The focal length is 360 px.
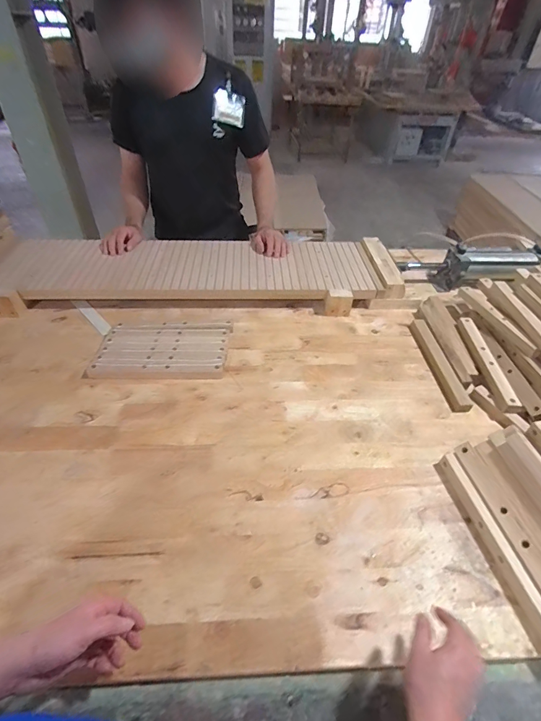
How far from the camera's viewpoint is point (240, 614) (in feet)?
1.732

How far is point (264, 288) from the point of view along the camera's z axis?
105.5 cm

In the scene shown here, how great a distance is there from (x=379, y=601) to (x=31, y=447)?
2.221 feet

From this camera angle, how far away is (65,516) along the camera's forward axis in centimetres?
61.2

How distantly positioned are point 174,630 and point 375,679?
0.282 metres

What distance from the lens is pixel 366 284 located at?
3.634 feet

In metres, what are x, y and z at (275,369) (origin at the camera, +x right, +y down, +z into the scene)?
(0.011, 0.023, 0.902)

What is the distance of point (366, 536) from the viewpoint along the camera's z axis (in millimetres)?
616

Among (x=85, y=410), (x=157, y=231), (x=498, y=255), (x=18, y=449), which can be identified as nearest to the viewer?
(x=18, y=449)

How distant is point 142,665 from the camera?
1.570 feet

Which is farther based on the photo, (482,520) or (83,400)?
(83,400)

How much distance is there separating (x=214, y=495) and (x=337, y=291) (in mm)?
656

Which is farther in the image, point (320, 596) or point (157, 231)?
point (157, 231)

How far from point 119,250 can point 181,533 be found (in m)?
0.901

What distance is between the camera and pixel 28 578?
0.544m

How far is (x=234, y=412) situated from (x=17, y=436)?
1.416ft

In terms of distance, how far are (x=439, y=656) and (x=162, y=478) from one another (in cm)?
48.3

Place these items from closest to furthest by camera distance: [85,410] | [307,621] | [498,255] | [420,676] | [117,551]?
[420,676]
[307,621]
[117,551]
[85,410]
[498,255]

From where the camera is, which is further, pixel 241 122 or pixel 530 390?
pixel 241 122

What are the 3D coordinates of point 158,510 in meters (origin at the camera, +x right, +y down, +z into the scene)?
(-0.193, 0.259, 0.627)

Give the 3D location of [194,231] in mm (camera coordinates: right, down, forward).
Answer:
(-291, -490, 1374)

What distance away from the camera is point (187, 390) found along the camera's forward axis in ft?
2.738

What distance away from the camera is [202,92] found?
105.4cm
